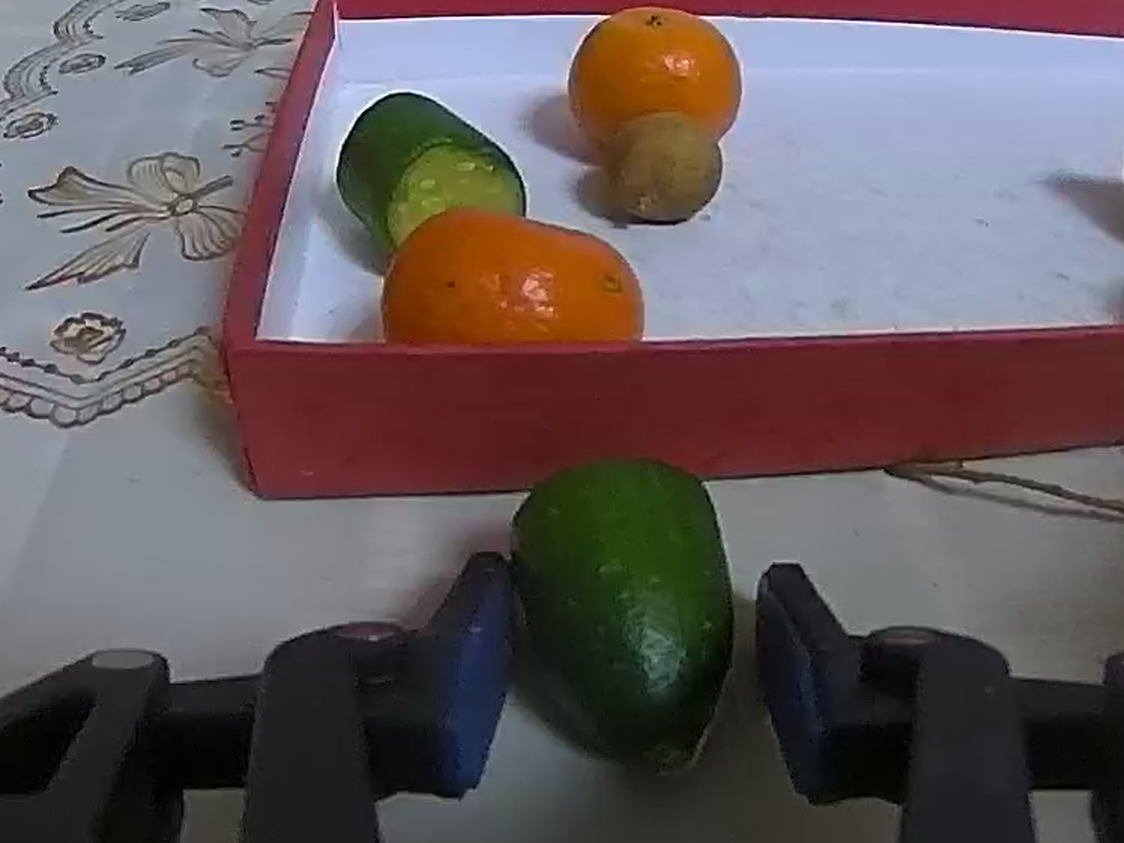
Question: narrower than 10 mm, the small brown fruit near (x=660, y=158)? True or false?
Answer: False

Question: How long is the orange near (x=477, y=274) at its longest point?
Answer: 43 mm

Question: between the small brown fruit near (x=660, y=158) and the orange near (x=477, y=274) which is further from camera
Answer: The small brown fruit

